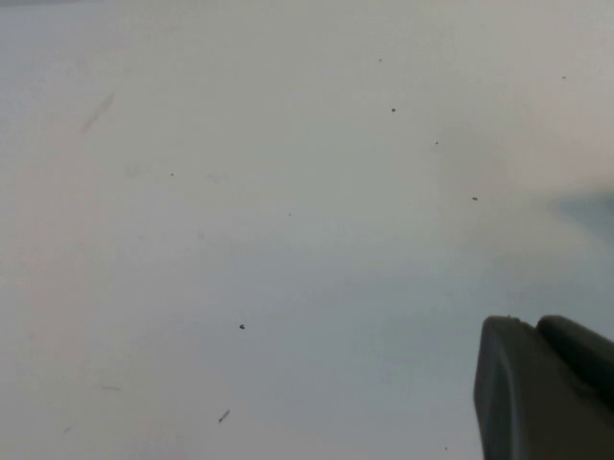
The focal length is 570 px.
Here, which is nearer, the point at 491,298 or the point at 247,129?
the point at 491,298

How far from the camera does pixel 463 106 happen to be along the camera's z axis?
333 mm

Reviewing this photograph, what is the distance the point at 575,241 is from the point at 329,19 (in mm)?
263

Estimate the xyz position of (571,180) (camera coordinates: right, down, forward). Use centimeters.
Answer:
(12.8, -2.5, 28.2)

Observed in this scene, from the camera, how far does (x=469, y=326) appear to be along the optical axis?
231mm

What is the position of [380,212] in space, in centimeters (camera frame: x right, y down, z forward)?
(3.5, -1.0, 28.2)

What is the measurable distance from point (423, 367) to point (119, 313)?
0.135 metres

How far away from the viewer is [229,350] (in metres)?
0.239

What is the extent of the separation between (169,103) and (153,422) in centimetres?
21.5

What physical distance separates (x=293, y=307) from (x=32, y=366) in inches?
4.47

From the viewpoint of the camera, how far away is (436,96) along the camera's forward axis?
1.127 feet

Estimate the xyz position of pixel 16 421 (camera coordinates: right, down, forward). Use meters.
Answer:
(-0.116, 0.076, 0.231)

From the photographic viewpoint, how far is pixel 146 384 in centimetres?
23.3

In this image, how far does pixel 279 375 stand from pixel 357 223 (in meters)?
0.086

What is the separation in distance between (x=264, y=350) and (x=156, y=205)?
0.357 ft

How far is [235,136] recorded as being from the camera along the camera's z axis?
335 mm

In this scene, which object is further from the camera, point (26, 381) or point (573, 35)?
point (573, 35)

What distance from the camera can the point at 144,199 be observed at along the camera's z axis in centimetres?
30.5

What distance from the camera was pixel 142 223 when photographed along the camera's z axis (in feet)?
0.963

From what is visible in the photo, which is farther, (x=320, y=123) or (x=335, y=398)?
(x=320, y=123)

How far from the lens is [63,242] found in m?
0.290
